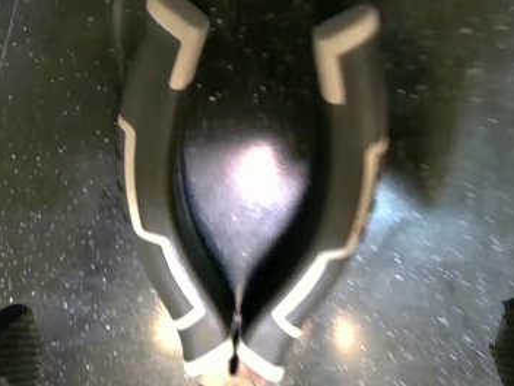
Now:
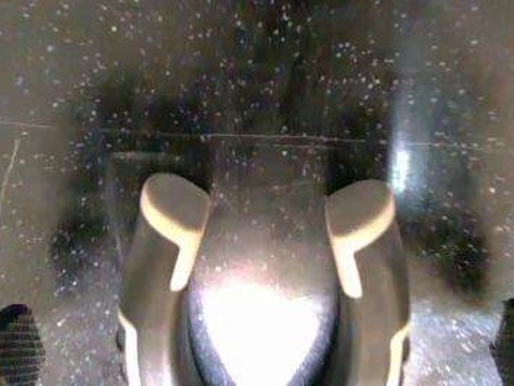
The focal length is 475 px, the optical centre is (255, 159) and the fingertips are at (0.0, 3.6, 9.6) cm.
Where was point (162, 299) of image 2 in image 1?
[161, 98]
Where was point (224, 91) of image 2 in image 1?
out of view
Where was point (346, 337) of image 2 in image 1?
[326, 154]
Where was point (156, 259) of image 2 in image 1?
[158, 53]
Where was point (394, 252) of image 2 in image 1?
[374, 66]
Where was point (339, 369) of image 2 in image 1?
[317, 193]
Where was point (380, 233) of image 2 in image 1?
[364, 37]
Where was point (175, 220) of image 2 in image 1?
[177, 15]
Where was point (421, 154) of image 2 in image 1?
out of view
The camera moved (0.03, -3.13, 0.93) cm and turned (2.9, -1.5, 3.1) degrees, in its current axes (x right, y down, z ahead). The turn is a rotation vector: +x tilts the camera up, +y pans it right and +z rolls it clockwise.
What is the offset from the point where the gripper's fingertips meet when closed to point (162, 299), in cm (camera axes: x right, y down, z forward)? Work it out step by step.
Match in image 1: (161, 98)
Lens distortion: small
Corrected for the turn = (161, 98) rotated by (-2.9, 1.5, -3.1) degrees = (172, 127)
Disparity in y = 127 − 299 = -172 px
Pixels from centre = 127 − 159 = -32 px
Depth = (focal length × move down − pixels from centre × move ahead) / disparity = (475 × (-3.13) − (-32) × 0.93) / (-172) = (-1486.75 − (-29.76)) / (-172) = -1456.99 / (-172) = 8.5 cm
Right of the camera = (x − centre x) × depth / focal length = (162 − 255) × 8.5 / 475 = -1.7 cm
Down from the camera = (y − centre y) × depth / focal length = (299 − 159) × 8.5 / 475 = 2.5 cm
Offset = (right, down, depth) − fingertips = (-1.7, 2.5, 8.5) − (0.0, 3.6, 9.6) = (-1.7, -1.1, -1.1) cm
Would the fingertips close on that exact spot? maybe
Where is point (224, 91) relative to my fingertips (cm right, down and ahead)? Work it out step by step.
Match in image 1: out of view, so can't triangulate
Depth by eye ≈ 8.6 cm
Right of the camera = (x − centre x) × depth / focal length = (224 − 255) × 8.6 / 475 = -0.6 cm
Down from the camera = (y − centre y) × depth / focal length = (91 − 159) × 8.6 / 475 = -1.2 cm
Offset = (right, down, depth) − fingertips = (-0.6, -1.2, 8.6) − (0.0, 3.6, 9.6) = (-0.6, -4.8, -1.0) cm
Would the fingertips close on that exact spot? no
